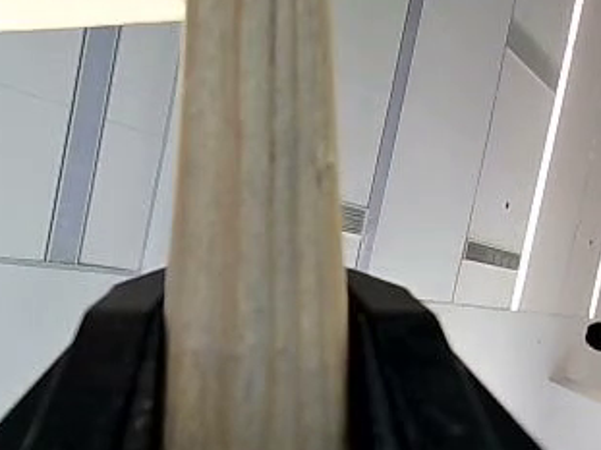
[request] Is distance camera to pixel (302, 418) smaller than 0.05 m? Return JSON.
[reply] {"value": false}
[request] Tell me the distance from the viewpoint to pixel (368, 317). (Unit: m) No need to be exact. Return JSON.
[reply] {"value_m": 0.07}
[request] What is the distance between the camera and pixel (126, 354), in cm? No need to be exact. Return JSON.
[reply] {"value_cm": 7}
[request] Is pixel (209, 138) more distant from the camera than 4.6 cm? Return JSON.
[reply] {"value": true}
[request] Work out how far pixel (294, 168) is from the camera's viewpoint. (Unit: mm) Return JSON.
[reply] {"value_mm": 76}
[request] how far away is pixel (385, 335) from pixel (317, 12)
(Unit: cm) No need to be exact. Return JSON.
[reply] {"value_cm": 5}
